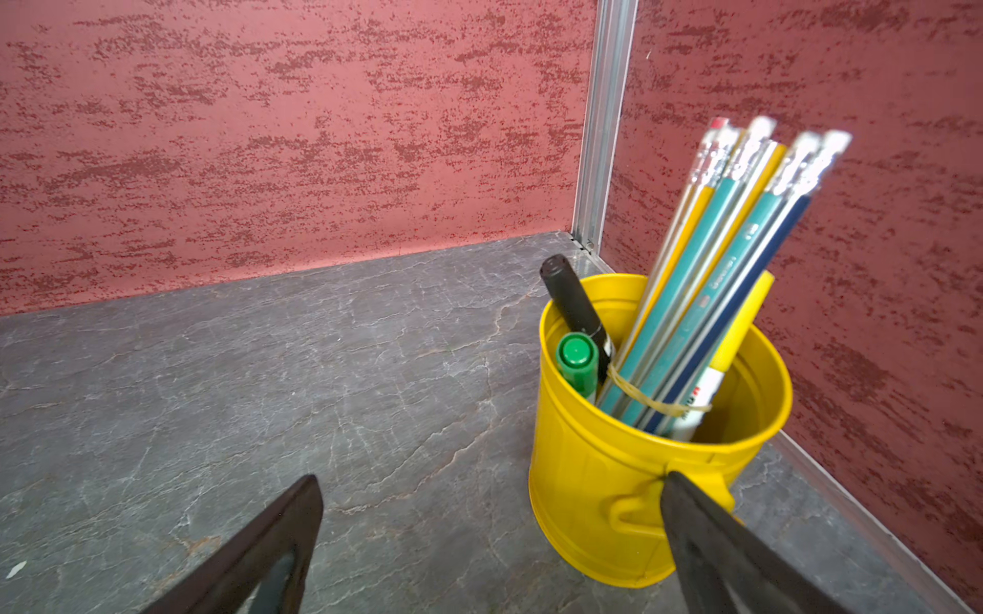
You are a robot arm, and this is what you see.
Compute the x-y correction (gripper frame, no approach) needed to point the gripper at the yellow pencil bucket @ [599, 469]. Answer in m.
0.042 metres to the right; 0.022 metres down
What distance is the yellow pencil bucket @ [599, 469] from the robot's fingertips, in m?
0.054 metres
